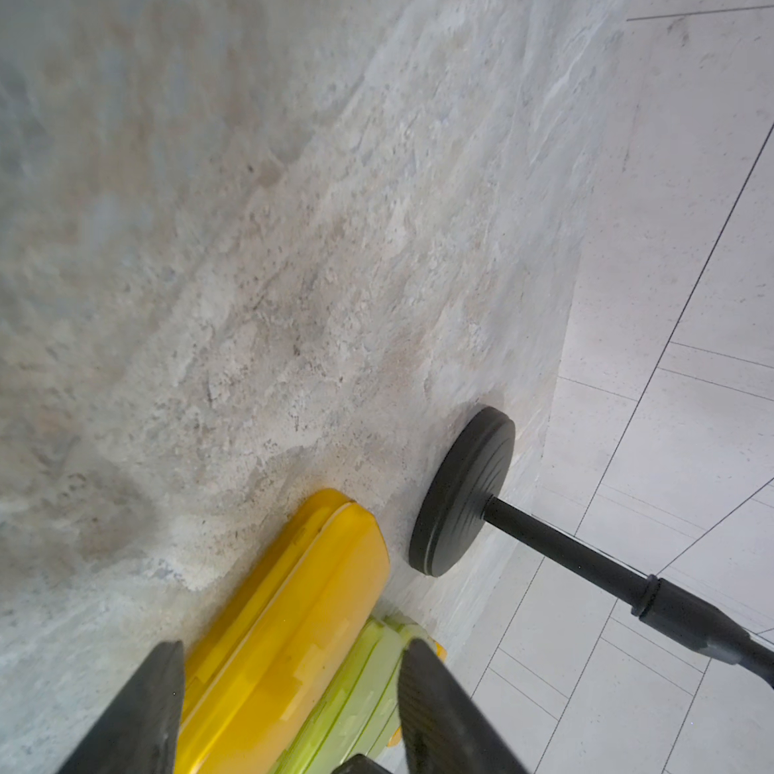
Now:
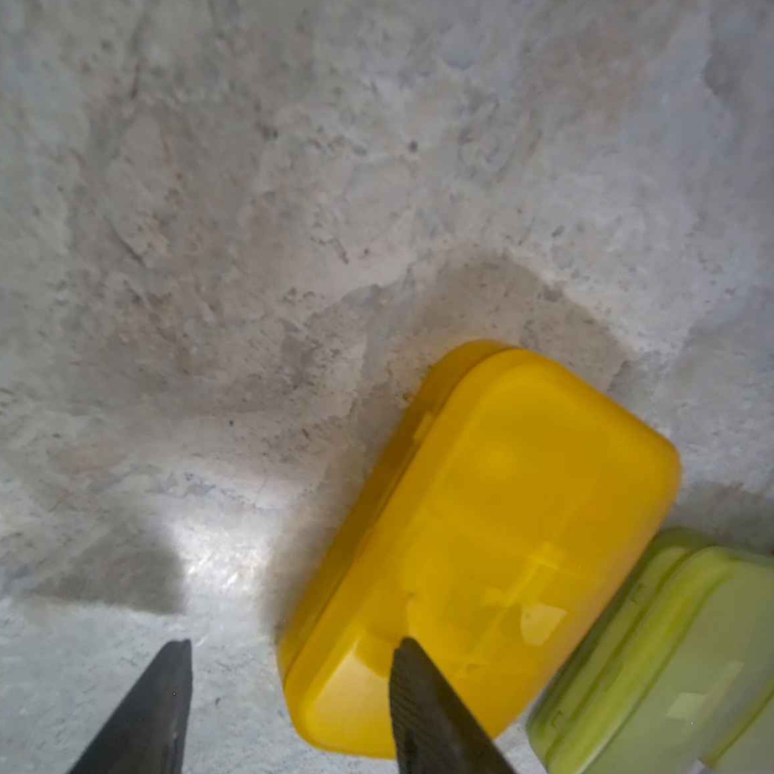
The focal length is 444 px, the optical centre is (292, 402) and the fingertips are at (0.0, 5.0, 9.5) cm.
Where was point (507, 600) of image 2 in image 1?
[314, 655]
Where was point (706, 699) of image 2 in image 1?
[357, 719]
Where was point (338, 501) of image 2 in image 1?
[230, 586]
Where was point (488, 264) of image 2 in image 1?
[343, 446]
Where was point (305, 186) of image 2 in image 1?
[297, 384]
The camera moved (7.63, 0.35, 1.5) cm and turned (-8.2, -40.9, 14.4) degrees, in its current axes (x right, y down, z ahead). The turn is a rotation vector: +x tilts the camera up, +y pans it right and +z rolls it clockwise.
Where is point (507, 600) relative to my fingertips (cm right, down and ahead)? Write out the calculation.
Match in image 1: (314, 655)
Lens distortion: small
With the camera's turn undone = (314, 655) rotated by (8.2, 40.9, -14.4) degrees = (785, 596)
Disparity in x = 785 − 507 = 278 px
Pixels from centre = 785 − 292 = 493 px
Depth = (focal length × move right − pixels from centre × move ahead) / disparity = (444 × 7.63 − 493 × 1.5) / 278 = (3387.72 − 739.5) / 278 = 2648.22 / 278 = 9.5 cm
Right of the camera ≈ 4.6 cm
Down from the camera ≈ 4.0 cm
From the fingertips = (right, down, depth) − fingertips = (4.6, 4.0, 9.5) − (0.0, 5.0, 9.5) = (4.6, -1.0, 0.0) cm
Would closing now pinch that exact spot? maybe
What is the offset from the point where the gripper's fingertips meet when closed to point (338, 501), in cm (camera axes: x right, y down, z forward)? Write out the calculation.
Match in image 1: (230, 586)
Lens distortion: small
With the camera's turn undone = (230, 586) rotated by (8.2, 40.9, -14.4) degrees = (623, 510)
Disparity in x = 623 − 338 = 285 px
Pixels from centre = 623 − 292 = 331 px
Depth = (focal length × move right − pixels from centre × move ahead) / disparity = (444 × 7.63 − 331 × 1.5) / 285 = (3387.72 − 496.5) / 285 = 2891.22 / 285 = 10.1 cm
Right of the camera ≈ 1.1 cm
Down from the camera ≈ 2.1 cm
From the fingertips = (right, down, depth) − fingertips = (1.1, 2.1, 10.1) − (0.0, 5.0, 9.5) = (1.1, -2.9, 0.6) cm
Would closing now pinch that exact spot? no
